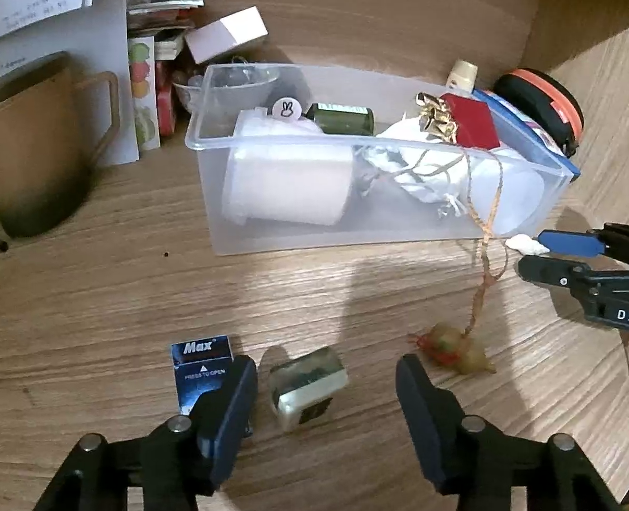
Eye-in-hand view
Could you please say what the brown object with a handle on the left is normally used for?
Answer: Holding drinks
Now determine: the spot @ <410, 163> or the spot at <365, 396>, which is farther from the camera? Reply in plain English.
Answer: The spot @ <410, 163>, it's more distant.
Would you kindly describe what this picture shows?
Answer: Black gripper jaws are over a wood-grain surface with a few small objects, in front of a clear plastic bin full of odds and ends, with a brown mug to the left.
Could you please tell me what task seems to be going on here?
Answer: Picking up or sorting small items
